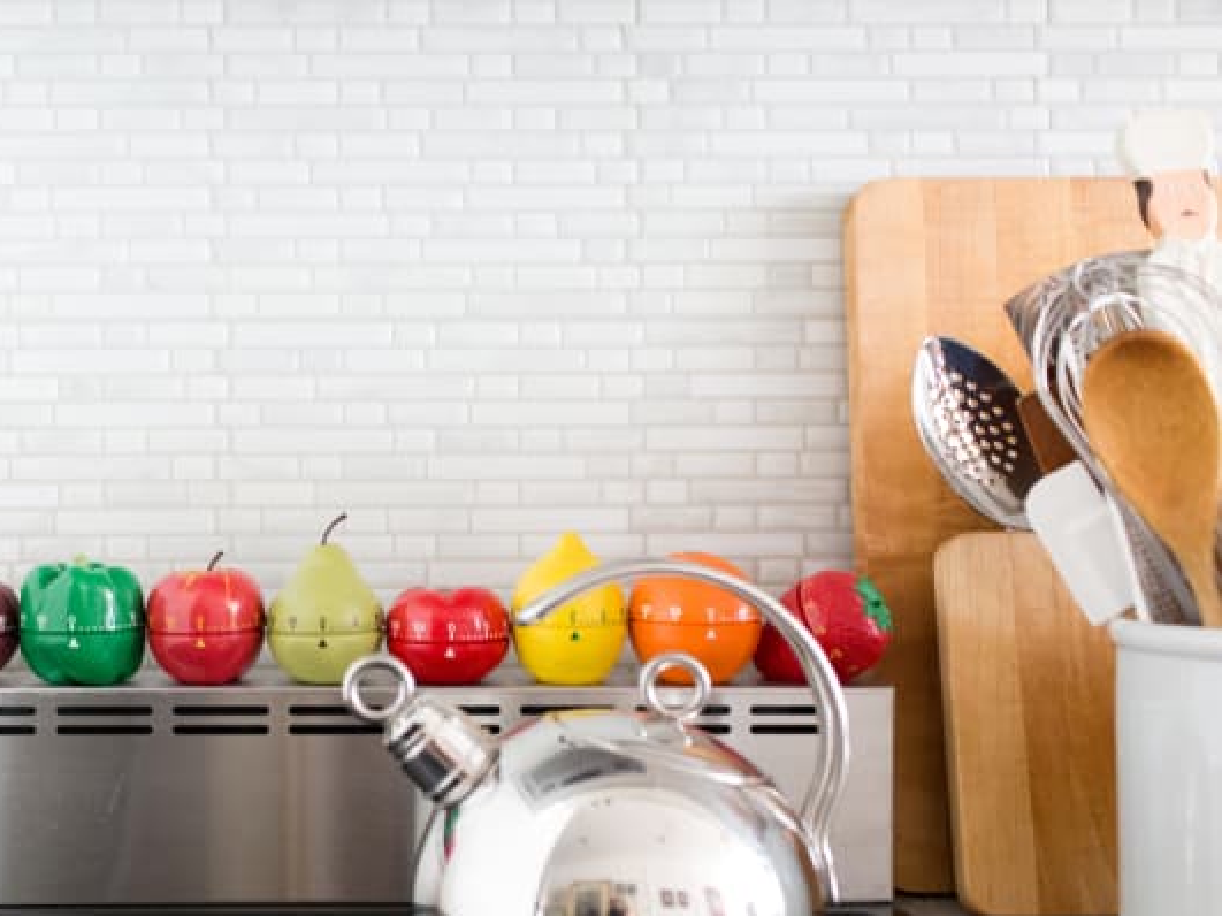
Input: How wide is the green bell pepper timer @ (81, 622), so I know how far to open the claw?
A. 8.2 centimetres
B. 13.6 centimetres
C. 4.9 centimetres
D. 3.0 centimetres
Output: A.
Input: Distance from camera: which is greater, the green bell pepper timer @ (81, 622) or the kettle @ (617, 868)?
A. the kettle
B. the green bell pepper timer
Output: B.
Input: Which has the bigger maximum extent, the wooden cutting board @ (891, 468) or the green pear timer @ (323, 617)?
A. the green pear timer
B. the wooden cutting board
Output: B.
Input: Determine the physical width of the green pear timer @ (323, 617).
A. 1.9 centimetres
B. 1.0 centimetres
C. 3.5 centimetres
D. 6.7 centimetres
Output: D.
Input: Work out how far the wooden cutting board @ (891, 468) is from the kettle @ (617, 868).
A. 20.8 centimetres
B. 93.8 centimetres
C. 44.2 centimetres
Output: C.
